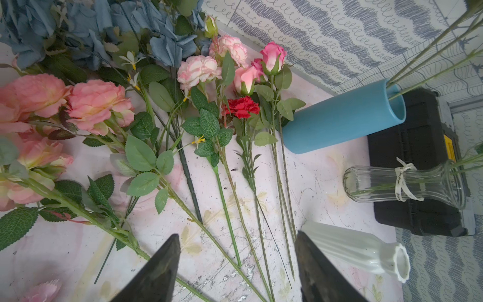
For the red carnation to get to the small white ribbed vase at (348,244), it must be dragged across the image to the right.
In order to be centred horizontally, the matte blue cylindrical vase at (359,112) would have to be shifted to the left.
Toward the red carnation, the small white ribbed vase at (348,244) must move in the image in this vertical direction: up.
The vertical direction in the image that takes the gripper toward the matte blue cylindrical vase at (359,112) is up.
